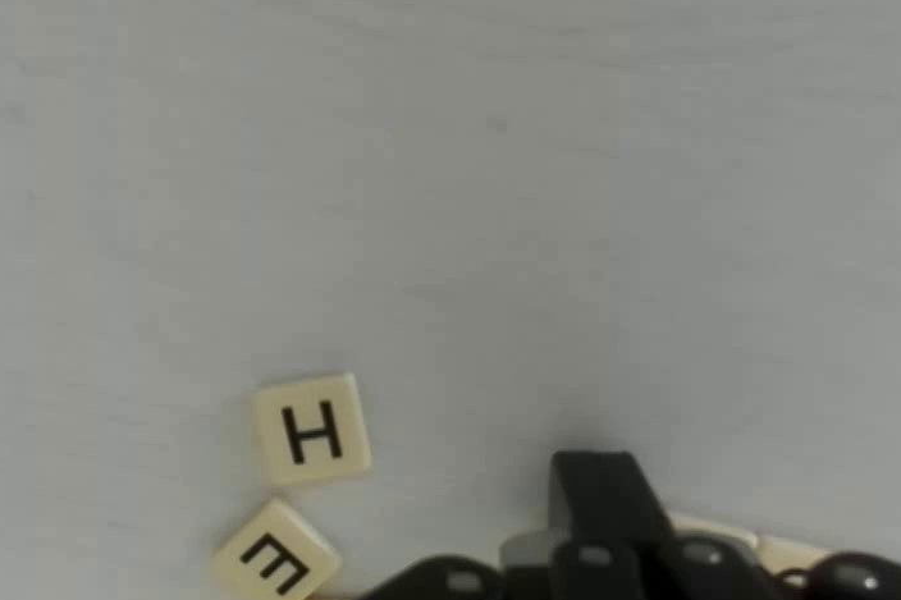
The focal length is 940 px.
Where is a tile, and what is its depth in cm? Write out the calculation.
Location: (274, 562)
Opposite edges: (240, 528), (309, 597)
Apparent size = √((309 - 240)² + (597 - 528)²) = 98 px
True size ≈ 1.9 cm
Distance = focal length × true size / apparent size = 940 × 1.9 / 98 = 18.2 cm
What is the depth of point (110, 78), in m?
0.154
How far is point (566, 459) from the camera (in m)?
0.163
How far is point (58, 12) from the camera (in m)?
0.151
